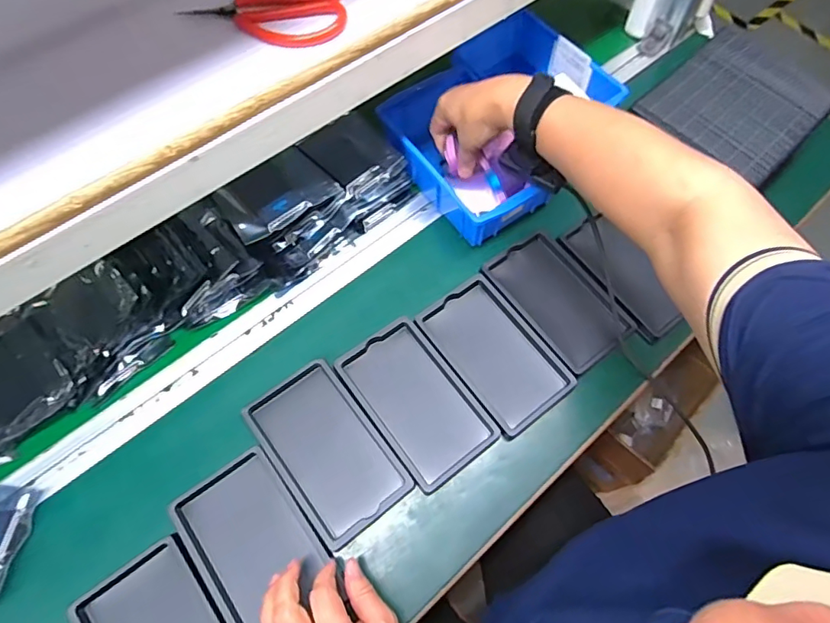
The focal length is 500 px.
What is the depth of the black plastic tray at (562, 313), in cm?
54.9
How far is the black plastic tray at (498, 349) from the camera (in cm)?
52.2
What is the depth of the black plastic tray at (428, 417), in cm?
50.2
